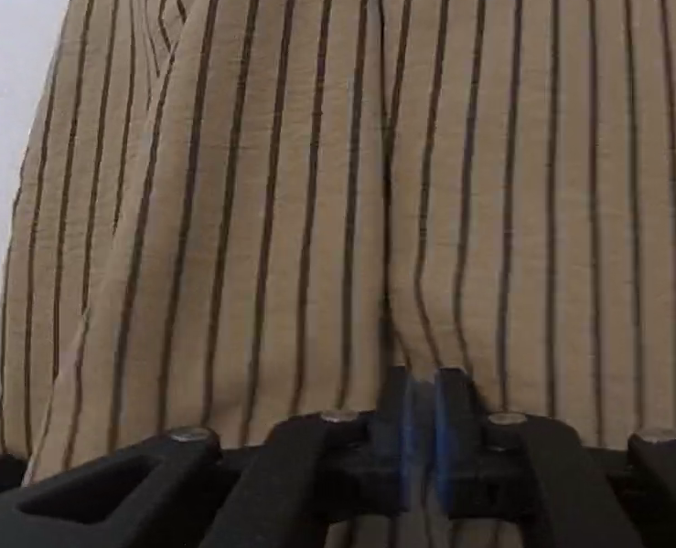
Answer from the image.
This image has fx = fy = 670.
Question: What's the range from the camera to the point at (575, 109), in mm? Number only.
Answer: 183

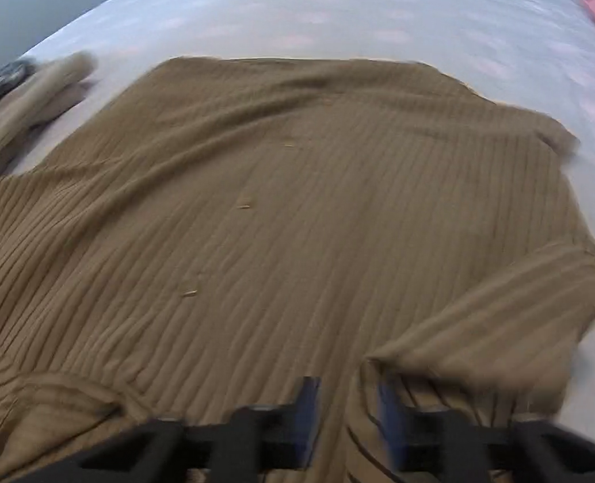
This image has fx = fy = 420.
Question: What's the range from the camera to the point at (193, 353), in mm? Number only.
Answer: 296

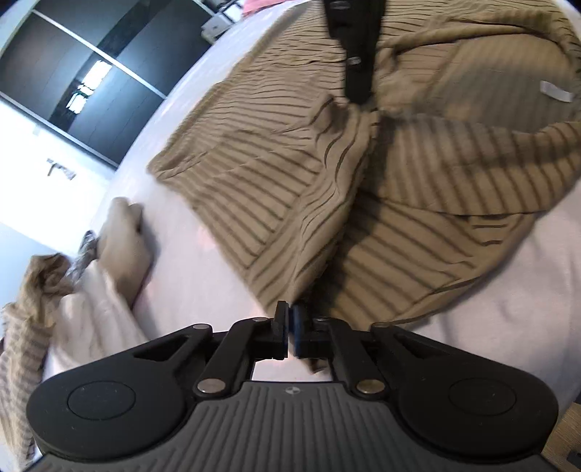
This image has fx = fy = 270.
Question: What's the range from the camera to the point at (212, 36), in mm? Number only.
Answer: 1673

